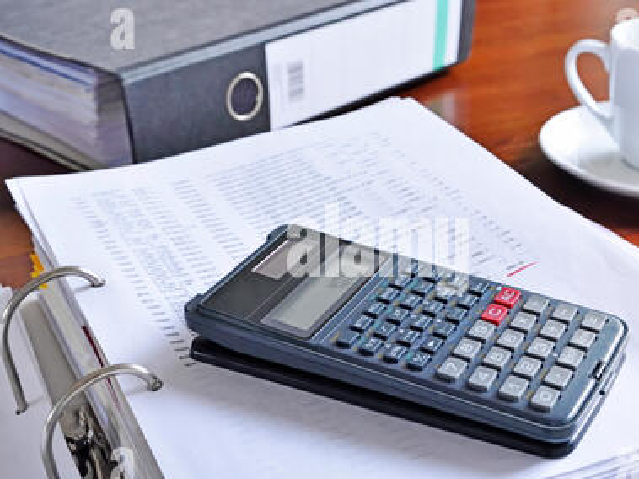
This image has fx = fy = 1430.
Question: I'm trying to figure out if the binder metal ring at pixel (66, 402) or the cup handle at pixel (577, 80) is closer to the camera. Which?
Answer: The binder metal ring.

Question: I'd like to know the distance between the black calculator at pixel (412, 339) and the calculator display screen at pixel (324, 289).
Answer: 3.8 cm.

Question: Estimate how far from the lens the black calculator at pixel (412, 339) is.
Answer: 43.3 cm.

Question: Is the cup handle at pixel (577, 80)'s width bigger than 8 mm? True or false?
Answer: True.

